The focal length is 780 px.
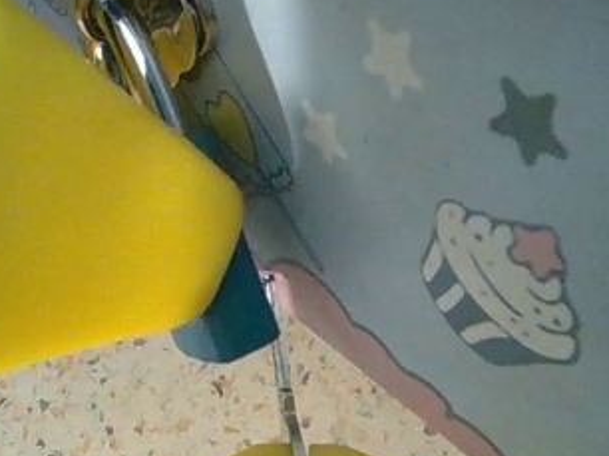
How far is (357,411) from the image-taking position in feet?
0.524

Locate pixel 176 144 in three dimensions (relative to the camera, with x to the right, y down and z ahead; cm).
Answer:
(-1.2, -0.8, 7.1)

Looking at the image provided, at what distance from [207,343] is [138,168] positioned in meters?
0.026

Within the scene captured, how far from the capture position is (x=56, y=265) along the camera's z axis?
0.212 feet

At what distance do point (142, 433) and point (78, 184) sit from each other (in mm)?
116

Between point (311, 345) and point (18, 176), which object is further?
point (311, 345)

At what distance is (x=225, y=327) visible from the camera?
0.085 m

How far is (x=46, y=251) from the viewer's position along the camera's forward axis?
2.49 inches

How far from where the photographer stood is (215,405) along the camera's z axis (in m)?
0.167

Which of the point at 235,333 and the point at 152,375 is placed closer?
the point at 235,333

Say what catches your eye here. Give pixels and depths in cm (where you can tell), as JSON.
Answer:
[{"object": "padlock", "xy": [227, 311], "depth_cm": 8.5}, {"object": "key", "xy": [287, 401]}]

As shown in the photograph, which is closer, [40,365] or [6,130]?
[6,130]

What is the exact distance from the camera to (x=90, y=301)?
6.9 centimetres

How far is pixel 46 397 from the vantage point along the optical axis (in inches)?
7.02

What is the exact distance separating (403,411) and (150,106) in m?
0.095

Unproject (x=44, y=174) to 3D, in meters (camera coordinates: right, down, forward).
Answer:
(-0.020, -0.004, 0.061)

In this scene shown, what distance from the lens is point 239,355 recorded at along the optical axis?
0.285 feet
